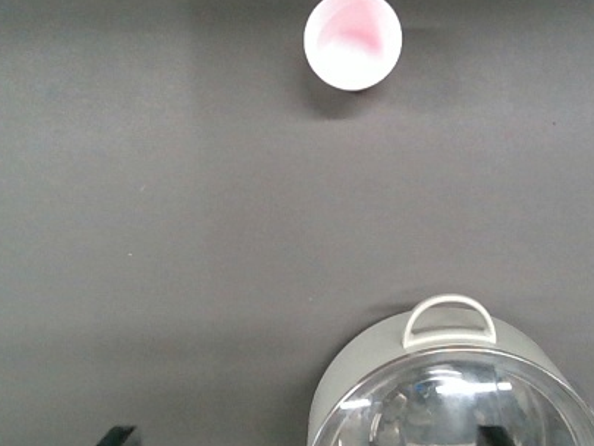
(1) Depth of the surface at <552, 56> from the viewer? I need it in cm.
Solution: 51.7 centimeters
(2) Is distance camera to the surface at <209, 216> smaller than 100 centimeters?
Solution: Yes
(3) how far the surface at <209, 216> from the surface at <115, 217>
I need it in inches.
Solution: 3.6 inches
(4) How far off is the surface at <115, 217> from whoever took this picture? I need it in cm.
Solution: 56.4 centimeters
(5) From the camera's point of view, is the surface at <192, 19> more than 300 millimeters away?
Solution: Yes
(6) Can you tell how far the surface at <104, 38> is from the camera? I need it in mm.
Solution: 551 millimeters
